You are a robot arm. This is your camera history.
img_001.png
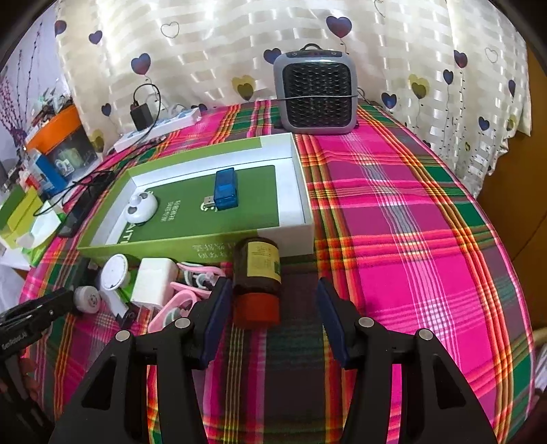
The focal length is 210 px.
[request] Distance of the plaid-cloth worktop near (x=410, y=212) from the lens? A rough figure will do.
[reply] approx. 171 millimetres
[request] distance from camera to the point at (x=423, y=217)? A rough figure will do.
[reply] approx. 164 millimetres
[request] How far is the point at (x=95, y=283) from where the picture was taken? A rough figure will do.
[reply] approx. 154 millimetres
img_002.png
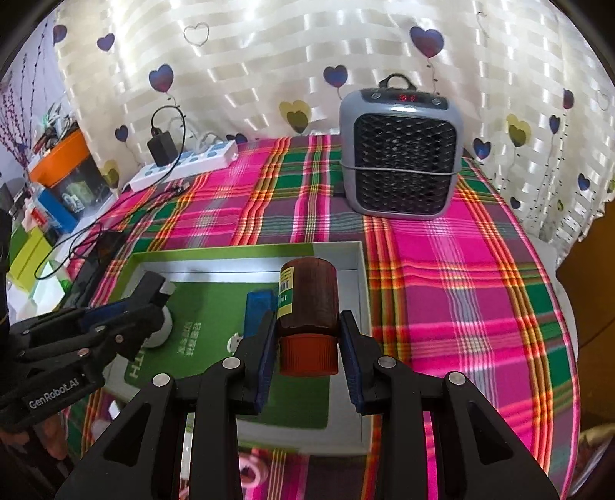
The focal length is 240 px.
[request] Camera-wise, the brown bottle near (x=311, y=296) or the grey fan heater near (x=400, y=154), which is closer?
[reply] the brown bottle
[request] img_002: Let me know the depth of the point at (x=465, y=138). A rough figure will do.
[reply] approx. 341 millimetres
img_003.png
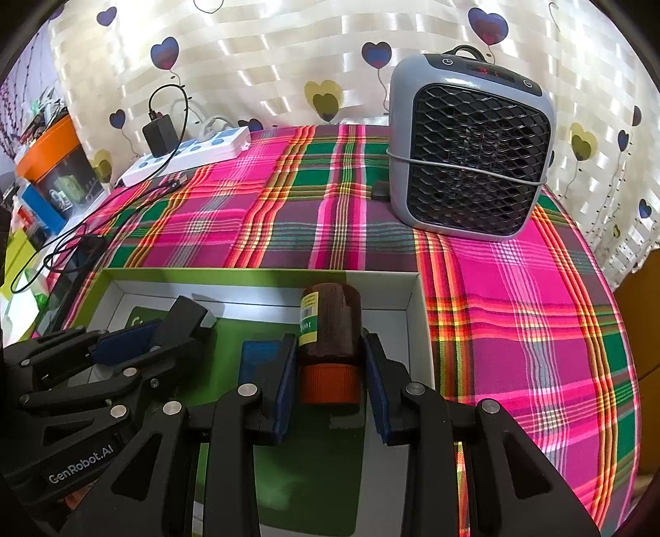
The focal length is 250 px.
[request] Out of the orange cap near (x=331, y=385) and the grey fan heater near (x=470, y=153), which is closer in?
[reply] the orange cap
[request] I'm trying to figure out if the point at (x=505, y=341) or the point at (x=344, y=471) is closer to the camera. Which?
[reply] the point at (x=344, y=471)
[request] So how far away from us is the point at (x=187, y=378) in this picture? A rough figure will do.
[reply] approx. 128 millimetres
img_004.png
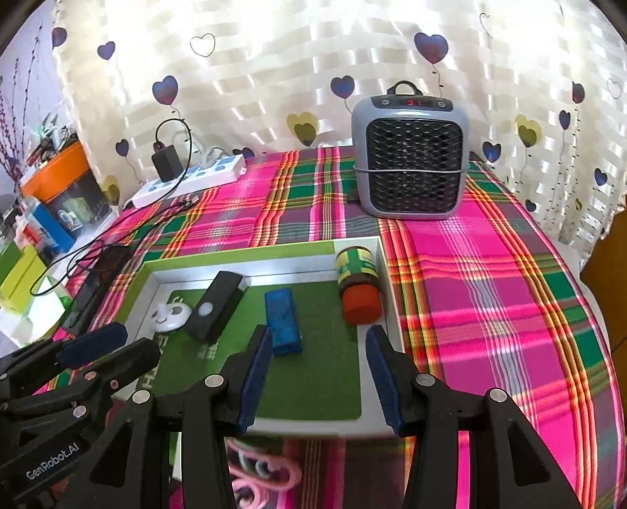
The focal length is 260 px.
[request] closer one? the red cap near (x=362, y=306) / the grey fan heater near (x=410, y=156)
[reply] the red cap
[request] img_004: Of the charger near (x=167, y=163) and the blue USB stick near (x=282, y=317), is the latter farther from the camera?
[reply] no
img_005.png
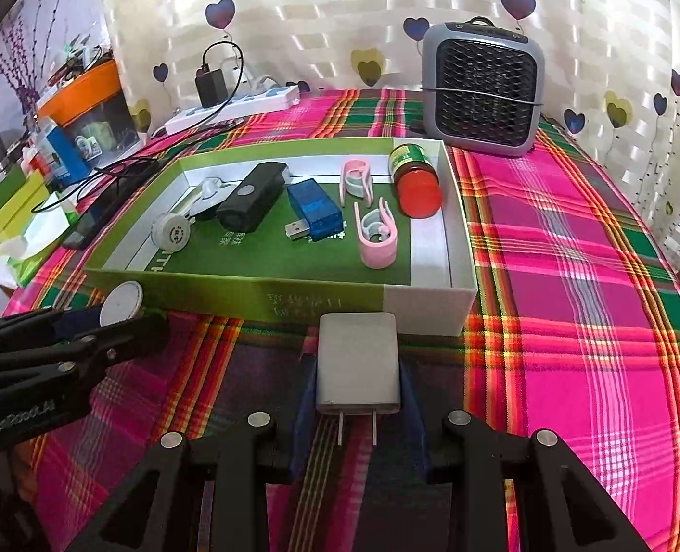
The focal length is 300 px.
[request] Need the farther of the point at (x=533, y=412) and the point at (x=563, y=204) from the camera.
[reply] the point at (x=563, y=204)
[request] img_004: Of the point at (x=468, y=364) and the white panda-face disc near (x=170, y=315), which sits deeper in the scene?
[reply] the white panda-face disc near (x=170, y=315)
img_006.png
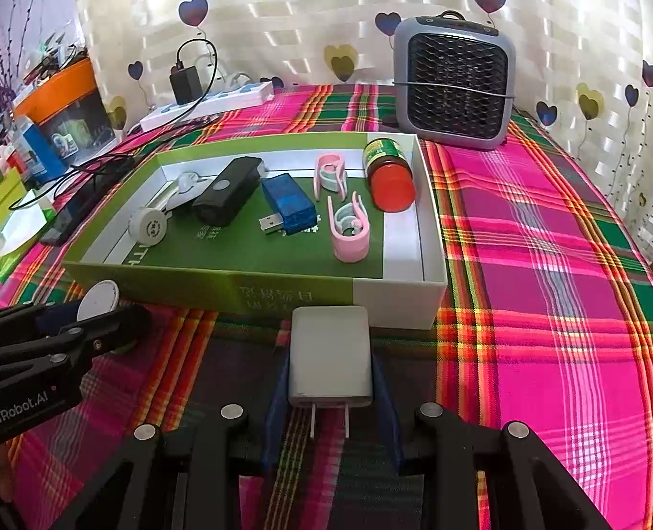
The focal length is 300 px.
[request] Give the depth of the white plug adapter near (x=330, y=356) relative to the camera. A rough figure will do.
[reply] approx. 109 millimetres
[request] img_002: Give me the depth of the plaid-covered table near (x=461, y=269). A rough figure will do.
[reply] approx. 187 millimetres
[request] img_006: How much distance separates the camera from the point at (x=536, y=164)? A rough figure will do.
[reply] approx. 240 millimetres
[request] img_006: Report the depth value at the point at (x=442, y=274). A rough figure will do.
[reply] approx. 113 millimetres
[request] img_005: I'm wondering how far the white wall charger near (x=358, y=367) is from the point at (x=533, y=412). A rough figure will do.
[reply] approx. 82 millimetres
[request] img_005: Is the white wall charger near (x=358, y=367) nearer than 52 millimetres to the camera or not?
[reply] no
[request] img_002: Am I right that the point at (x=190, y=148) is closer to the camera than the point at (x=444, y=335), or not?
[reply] no
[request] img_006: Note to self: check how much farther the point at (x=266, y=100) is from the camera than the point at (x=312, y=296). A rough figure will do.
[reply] approx. 295 millimetres
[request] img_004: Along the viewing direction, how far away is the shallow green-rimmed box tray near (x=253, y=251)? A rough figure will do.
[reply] approx. 215 millimetres
